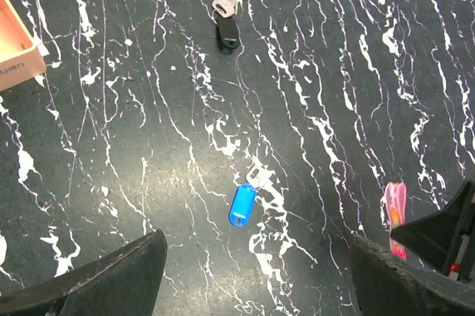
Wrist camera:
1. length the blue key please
Tip to tip, the blue key measures about 0.048 m.
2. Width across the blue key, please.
The physical width of the blue key comes out to 0.022 m.
